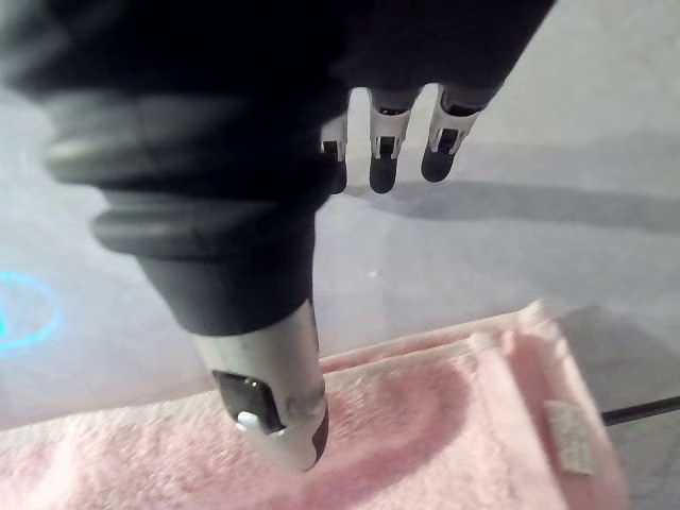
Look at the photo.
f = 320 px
Which is closer to where the photo was taken from, the spot at pixel (x=290, y=274) or the spot at pixel (x=623, y=48)? Return JSON. Answer: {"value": "spot at pixel (x=290, y=274)"}
Estimate the camera's range to the spot at pixel (x=558, y=413). (in centimeters) Return JSON. Answer: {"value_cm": 16.8}
which one is more distant the spot at pixel (x=171, y=379) or the spot at pixel (x=530, y=275)
Return JSON. Answer: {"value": "spot at pixel (x=530, y=275)"}
Report the depth value at the spot at pixel (x=537, y=133). (in centimeters) Return JSON. Answer: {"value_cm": 22.6}
